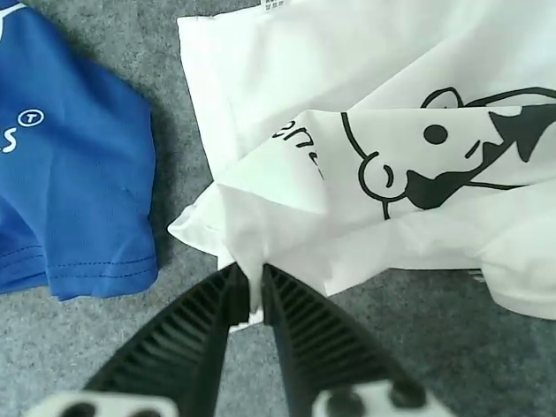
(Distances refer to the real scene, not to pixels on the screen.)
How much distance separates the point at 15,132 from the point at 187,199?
0.090m

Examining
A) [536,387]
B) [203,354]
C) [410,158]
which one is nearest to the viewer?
[203,354]

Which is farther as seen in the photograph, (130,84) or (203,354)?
(130,84)

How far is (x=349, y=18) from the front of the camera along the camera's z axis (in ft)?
0.691

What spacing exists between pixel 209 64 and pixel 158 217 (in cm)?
8.9

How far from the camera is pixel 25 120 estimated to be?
0.201m

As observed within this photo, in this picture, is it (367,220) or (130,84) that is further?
(130,84)

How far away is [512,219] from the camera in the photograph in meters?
0.190

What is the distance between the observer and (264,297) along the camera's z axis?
0.126 metres

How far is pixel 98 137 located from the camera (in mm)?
198

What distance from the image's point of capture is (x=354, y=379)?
82mm

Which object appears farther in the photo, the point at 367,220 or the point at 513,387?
the point at 513,387

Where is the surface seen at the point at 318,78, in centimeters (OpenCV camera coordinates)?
(2.2, -7.0, 21.4)

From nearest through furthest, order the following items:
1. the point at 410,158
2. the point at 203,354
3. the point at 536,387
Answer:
1. the point at 203,354
2. the point at 410,158
3. the point at 536,387

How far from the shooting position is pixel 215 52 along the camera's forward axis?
21.6cm

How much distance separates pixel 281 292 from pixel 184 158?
130 mm

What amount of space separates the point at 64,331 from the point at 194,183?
0.391 ft

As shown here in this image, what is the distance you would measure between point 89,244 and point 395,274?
0.158 meters

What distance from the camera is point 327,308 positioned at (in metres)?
0.107

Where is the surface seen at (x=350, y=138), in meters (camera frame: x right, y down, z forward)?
(0.035, -0.033, 0.190)

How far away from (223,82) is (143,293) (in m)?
0.128

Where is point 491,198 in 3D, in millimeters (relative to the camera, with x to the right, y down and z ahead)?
(103, -5, 194)

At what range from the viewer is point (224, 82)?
21.7 centimetres
